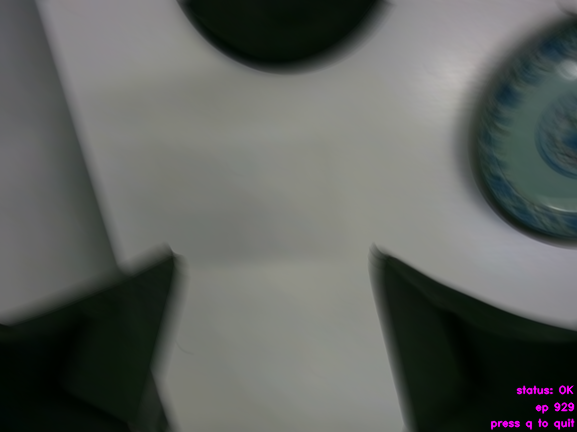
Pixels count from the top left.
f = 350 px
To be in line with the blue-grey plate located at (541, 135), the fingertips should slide 176 mm right.
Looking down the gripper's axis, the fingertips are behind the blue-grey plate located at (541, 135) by 111 mm.
